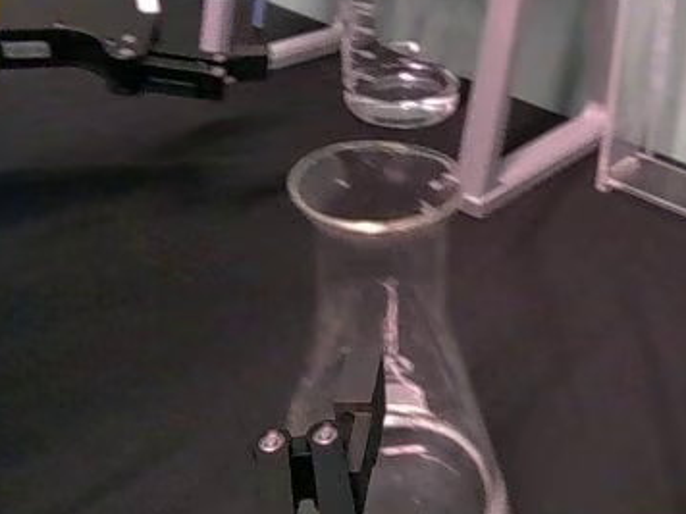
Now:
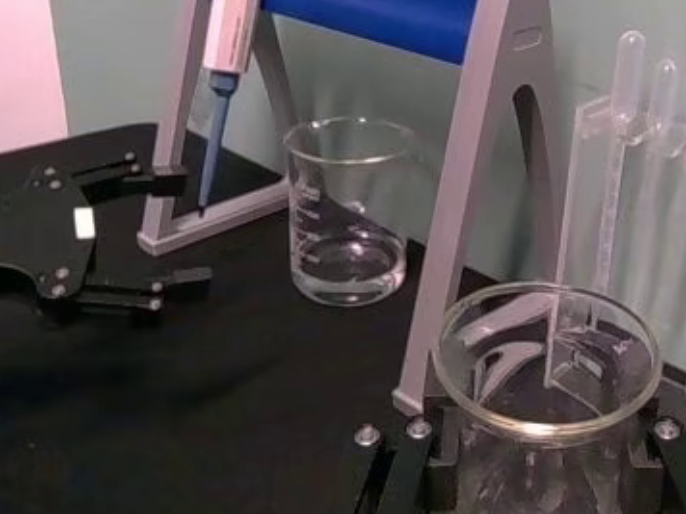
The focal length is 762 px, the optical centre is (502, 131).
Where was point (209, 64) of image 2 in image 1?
out of view
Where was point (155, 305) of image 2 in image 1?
[217, 72]
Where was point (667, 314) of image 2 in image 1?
out of view
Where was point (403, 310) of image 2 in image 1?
[455, 129]
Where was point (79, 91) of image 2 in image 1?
out of view
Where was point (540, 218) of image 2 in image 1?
[594, 31]
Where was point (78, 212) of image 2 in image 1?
out of view
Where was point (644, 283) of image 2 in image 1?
out of view
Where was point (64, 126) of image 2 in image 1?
out of view
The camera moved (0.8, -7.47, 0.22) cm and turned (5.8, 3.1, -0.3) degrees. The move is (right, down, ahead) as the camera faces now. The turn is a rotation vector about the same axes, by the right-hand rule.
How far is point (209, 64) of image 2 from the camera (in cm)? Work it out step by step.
Same point in image 1: out of view, so can't triangulate
Depth by eye ≈ 51.3 cm
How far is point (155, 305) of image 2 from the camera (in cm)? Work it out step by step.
Same point in image 1: (217, 72)
Lens distortion: small
Corrected for the turn = (217, 72) rotated by (-5.8, -3.1, 0.3) degrees = (170, 147)
Shift in y = 147 - 305 = -158 px
Pixels from centre = 147 - 131 = 16 px
Depth = (focal length · move down - pixels from centre · move ahead) / shift = (762 · (-7.47) - 16 · 0.22) / (-158) = (-5692.14 - 3.52) / (-158) = -5695.66 / (-158) = 36.0 cm
